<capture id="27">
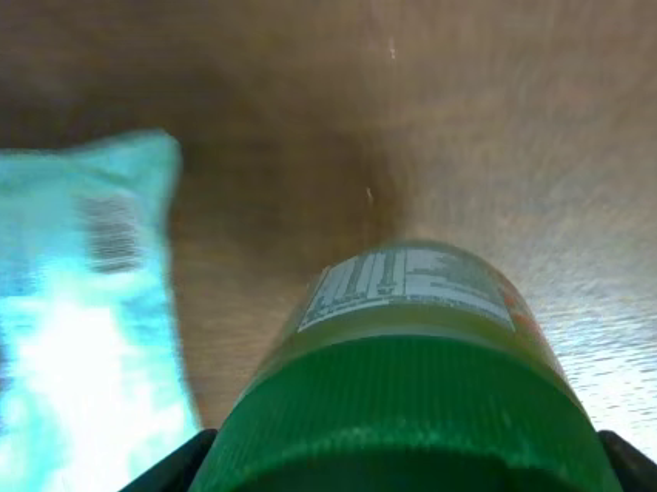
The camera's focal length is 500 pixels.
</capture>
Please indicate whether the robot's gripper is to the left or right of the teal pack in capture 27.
right
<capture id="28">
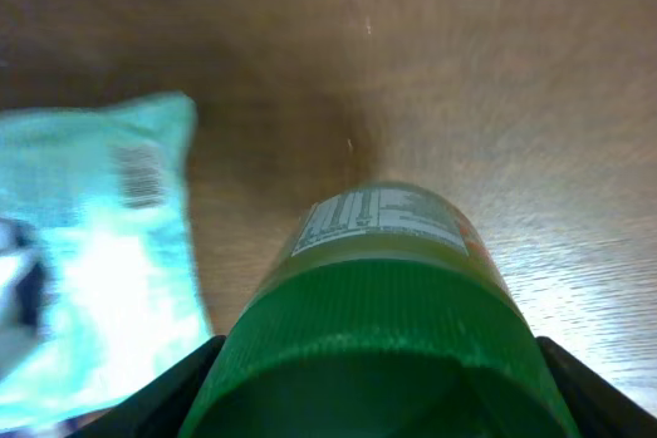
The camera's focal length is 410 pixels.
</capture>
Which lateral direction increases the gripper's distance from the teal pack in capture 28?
right
